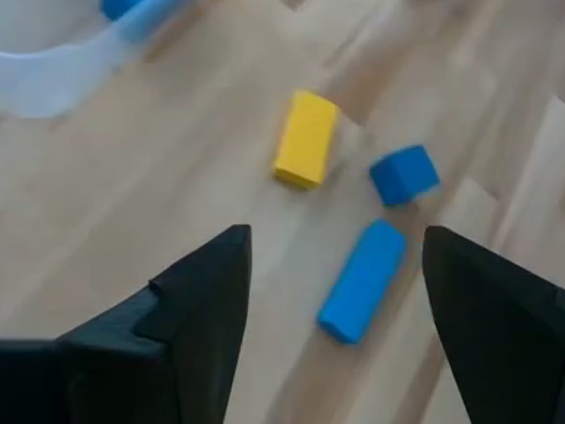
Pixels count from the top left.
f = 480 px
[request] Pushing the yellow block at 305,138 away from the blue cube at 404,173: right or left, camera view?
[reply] left
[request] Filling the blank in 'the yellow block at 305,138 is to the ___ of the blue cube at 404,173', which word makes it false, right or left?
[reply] right
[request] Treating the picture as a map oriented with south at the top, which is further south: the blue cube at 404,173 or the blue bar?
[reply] the blue cube
